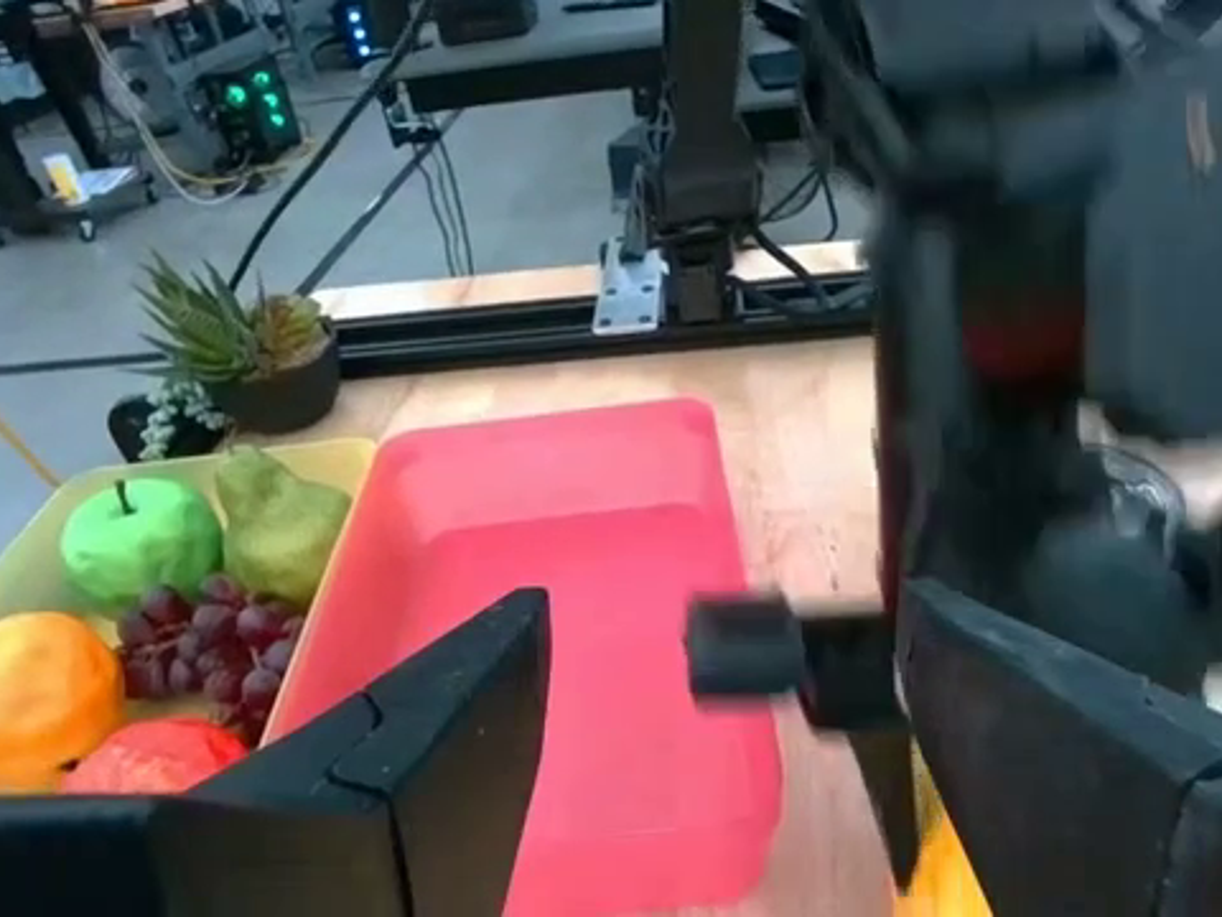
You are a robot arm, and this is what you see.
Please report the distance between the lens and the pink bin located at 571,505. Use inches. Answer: Roughly 18.3 inches from the viewpoint.
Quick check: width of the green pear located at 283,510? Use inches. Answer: About 2.3 inches, judging by the image.
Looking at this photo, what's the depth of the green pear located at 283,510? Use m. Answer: I'd say 0.421 metres.
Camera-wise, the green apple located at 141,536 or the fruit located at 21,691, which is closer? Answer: Pretty sure it's the fruit.
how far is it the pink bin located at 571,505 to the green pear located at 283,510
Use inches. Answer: Roughly 5.9 inches in a straight line.
